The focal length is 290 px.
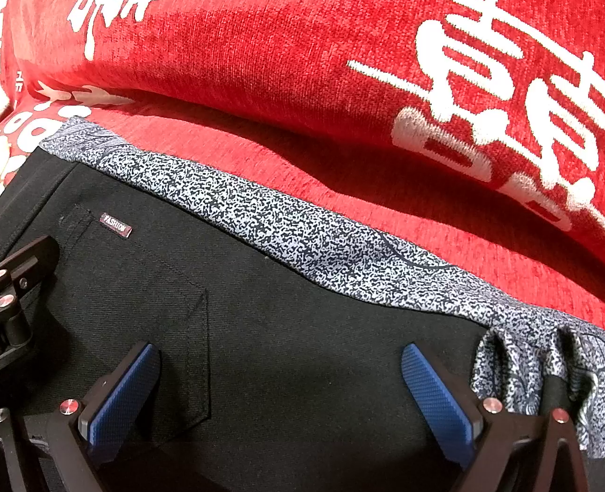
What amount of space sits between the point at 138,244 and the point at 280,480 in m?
0.117

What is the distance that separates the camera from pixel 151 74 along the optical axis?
18.4 cm

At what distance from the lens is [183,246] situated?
12.3cm

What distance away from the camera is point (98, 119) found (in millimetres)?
243

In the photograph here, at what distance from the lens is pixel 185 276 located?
0.117 meters

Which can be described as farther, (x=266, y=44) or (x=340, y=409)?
(x=266, y=44)

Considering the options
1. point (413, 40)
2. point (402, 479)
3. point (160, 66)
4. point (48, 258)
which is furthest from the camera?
point (160, 66)

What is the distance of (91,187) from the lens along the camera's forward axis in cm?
12.3

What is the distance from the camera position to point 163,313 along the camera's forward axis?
0.107 m

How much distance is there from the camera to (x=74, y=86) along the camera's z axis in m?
0.272

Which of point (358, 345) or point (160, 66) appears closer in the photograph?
point (358, 345)

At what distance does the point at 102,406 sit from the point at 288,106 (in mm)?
183

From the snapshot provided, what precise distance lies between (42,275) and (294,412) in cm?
13.0

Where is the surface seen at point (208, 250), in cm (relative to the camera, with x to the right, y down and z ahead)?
(-4.2, 0.2, 12.5)

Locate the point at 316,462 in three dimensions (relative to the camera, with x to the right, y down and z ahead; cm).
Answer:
(0.7, 7.8, 8.3)

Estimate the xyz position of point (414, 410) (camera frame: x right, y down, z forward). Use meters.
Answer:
(0.044, 0.062, 0.091)

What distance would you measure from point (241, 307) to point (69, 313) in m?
0.080

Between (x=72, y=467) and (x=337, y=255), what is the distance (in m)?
0.128

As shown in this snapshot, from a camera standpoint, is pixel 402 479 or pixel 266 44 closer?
pixel 402 479

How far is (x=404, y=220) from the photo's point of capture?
0.616 ft

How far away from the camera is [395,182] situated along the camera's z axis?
200mm

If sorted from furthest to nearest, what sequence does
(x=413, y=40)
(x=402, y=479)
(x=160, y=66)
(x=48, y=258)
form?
(x=160, y=66) > (x=413, y=40) > (x=48, y=258) > (x=402, y=479)

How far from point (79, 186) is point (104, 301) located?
72mm
